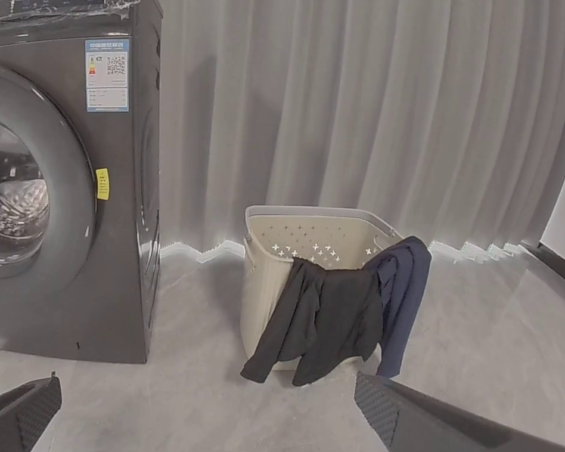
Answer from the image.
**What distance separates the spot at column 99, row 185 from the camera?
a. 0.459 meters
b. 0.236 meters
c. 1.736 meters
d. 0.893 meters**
a

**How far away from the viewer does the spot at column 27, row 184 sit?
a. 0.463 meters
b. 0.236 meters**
a

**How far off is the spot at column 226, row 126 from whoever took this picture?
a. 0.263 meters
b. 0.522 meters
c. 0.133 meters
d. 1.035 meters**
d

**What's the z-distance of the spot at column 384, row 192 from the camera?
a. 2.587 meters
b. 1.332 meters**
b

